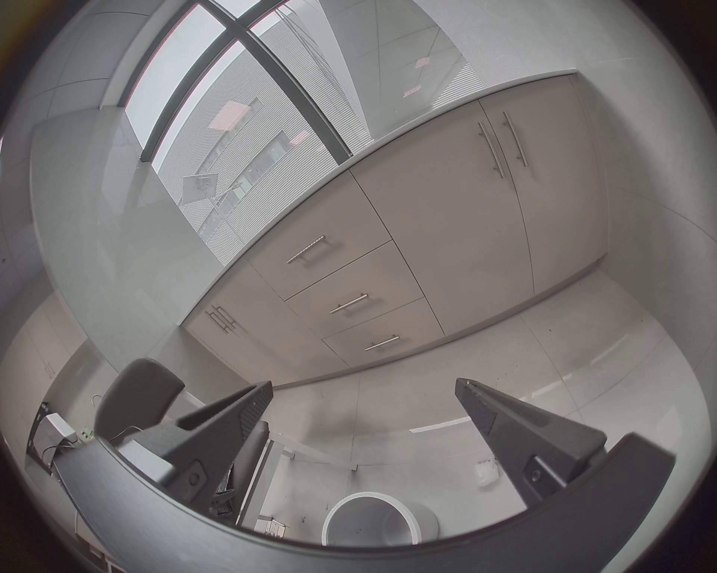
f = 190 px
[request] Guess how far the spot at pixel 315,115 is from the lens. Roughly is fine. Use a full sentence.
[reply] In this image, the depth of the spot at pixel 315,115 is roughly 67 cm.
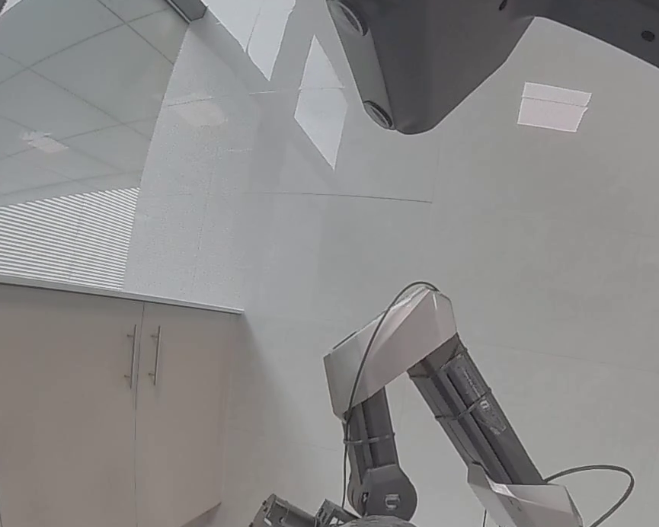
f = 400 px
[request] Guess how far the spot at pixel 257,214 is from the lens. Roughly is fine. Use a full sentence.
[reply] In this image, the depth of the spot at pixel 257,214 is roughly 138 cm.
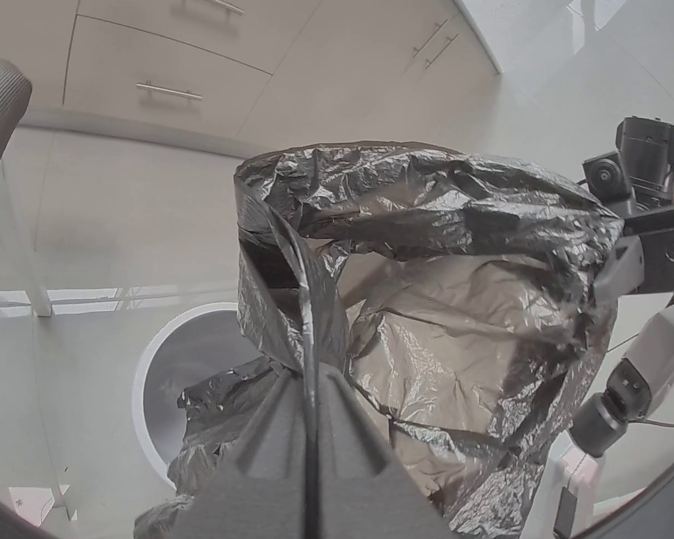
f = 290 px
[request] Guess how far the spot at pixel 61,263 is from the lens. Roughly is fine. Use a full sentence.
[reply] In this image, the depth of the spot at pixel 61,263 is roughly 39 cm.
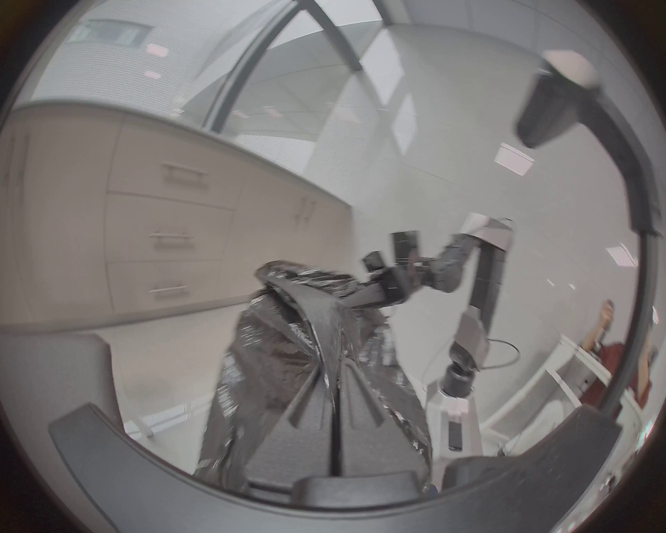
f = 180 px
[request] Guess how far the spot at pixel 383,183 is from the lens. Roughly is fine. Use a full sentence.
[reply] In this image, the depth of the spot at pixel 383,183 is roughly 112 cm.
